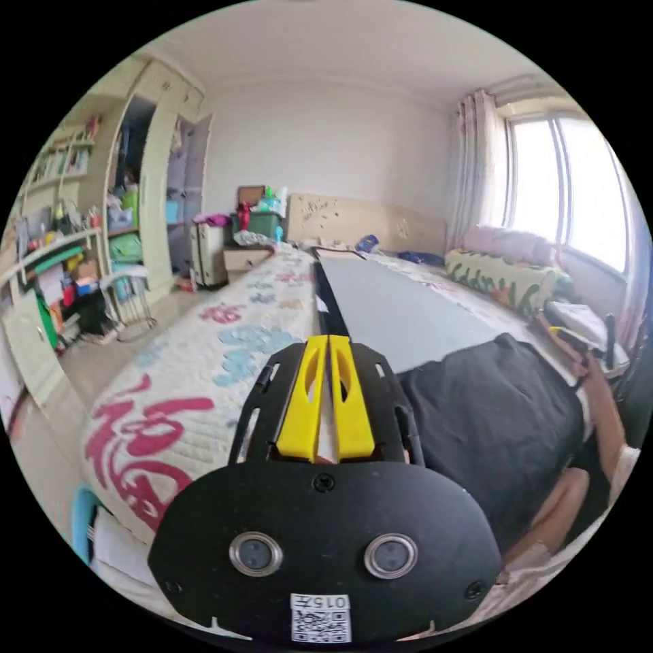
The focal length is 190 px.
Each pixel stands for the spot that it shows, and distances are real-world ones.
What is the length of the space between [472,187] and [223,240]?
3263 millimetres

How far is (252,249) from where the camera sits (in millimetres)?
1866

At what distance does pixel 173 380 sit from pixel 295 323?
0.313m

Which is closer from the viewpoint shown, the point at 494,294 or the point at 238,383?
the point at 238,383

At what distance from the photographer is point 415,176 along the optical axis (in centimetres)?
203.8

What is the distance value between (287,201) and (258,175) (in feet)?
1.964

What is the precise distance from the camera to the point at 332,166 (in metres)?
1.992

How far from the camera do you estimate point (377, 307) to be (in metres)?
0.595

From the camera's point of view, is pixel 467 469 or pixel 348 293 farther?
pixel 348 293

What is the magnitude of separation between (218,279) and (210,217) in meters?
0.820

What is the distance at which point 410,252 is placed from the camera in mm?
2284

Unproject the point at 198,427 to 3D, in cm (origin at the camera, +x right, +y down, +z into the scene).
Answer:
(-17.9, 12.7, 20.2)

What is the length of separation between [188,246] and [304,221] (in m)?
1.861

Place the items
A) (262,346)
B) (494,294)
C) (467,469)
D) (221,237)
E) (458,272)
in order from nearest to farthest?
(467,469)
(262,346)
(494,294)
(458,272)
(221,237)

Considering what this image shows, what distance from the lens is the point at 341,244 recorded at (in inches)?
86.15

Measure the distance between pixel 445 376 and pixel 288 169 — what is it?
2932 millimetres

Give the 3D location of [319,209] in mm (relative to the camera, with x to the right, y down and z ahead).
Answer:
(-169, -1653, 2251)

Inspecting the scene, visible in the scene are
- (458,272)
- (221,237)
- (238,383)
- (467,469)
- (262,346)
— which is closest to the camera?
(467,469)

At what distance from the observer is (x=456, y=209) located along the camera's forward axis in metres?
1.930

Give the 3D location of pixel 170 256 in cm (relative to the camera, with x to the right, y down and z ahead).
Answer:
(-244.9, -115.8, 214.0)

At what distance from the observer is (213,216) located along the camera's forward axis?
1812 millimetres

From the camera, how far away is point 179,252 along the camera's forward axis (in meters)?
2.260
